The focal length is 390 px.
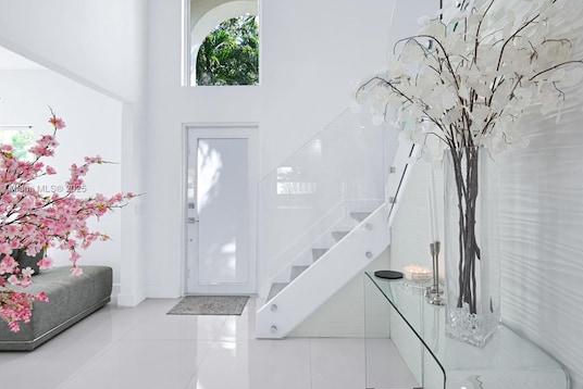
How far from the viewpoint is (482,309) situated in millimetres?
1223

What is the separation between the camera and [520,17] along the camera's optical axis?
4.40 feet

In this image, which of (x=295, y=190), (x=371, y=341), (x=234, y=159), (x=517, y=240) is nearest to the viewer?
(x=517, y=240)

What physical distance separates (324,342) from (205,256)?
225 cm

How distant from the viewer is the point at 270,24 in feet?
16.2

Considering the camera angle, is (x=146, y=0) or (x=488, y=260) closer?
(x=488, y=260)

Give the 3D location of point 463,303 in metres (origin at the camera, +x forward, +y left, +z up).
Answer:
(1.27, -0.56, -0.36)

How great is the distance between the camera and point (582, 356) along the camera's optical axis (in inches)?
41.4

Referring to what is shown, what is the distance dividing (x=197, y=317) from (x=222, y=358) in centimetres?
114

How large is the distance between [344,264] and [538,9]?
256 cm

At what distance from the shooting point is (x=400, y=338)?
9.63ft

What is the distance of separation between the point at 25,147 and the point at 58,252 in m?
1.49

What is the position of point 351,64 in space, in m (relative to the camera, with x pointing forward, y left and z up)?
(4.91, -0.77, 1.65)

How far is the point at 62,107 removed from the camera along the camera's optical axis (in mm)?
5088

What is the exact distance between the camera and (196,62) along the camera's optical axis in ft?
17.2

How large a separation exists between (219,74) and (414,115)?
4.49 metres

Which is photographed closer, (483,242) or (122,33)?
(483,242)

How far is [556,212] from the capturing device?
1.17m

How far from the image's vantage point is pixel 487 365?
43.4 inches

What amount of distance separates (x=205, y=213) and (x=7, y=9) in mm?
2990

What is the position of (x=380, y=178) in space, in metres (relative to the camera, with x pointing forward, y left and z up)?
(3.37, -0.77, 0.14)

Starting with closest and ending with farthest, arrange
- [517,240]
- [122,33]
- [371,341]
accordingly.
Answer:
[517,240] → [371,341] → [122,33]
